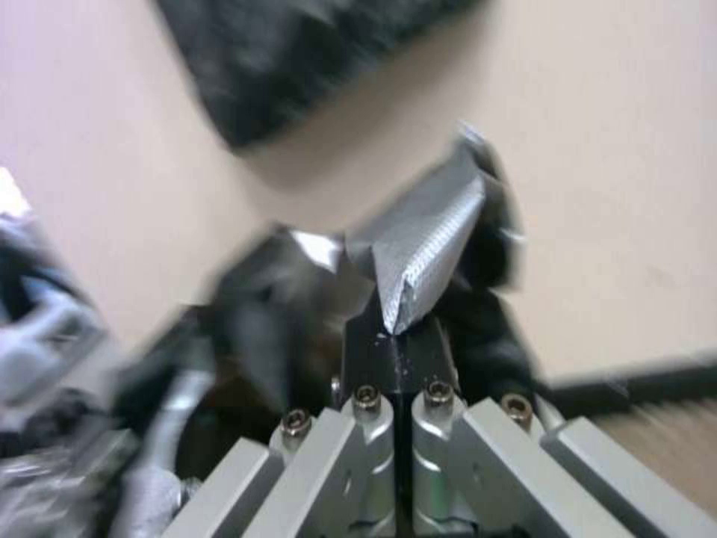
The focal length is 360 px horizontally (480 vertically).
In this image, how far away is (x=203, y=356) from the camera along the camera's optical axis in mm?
214

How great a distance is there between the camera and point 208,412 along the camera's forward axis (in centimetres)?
20.8

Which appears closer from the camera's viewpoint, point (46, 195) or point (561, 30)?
point (561, 30)

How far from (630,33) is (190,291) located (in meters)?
0.602

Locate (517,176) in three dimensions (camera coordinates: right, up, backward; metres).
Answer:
(0.172, 0.075, -0.392)

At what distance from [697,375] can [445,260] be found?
1.595ft

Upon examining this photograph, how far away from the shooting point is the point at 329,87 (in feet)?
1.083

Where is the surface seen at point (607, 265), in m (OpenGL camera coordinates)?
(0.283, 0.004, -0.411)

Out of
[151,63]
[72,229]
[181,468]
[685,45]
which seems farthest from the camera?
[72,229]

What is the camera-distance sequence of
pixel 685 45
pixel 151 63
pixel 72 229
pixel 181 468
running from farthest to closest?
pixel 72 229, pixel 151 63, pixel 685 45, pixel 181 468

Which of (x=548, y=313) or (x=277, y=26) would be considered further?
(x=548, y=313)

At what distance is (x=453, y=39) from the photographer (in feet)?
1.147

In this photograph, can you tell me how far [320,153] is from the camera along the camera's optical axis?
1.416ft

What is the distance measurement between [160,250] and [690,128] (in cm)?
65.7

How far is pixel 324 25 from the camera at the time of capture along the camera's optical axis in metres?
0.310

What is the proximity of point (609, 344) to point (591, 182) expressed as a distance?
0.175 m

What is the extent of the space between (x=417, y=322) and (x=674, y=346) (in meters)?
0.479

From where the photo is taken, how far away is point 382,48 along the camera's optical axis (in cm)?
31.9

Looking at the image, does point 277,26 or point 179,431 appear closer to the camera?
point 179,431

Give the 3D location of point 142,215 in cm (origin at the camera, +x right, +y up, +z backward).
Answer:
(-32.0, 6.0, -54.0)

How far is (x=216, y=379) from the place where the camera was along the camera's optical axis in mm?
209

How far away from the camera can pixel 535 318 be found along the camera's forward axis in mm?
464

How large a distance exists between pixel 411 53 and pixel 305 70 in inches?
4.37
